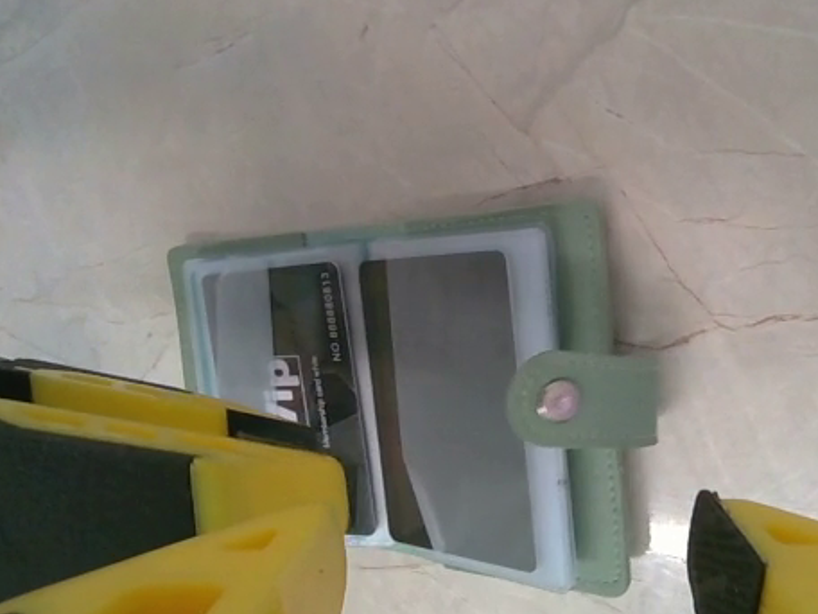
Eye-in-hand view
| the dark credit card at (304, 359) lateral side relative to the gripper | left |
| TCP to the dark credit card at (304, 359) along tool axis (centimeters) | 11.5 |
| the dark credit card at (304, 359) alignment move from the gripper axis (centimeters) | left: 6.5 and down: 4.8 |
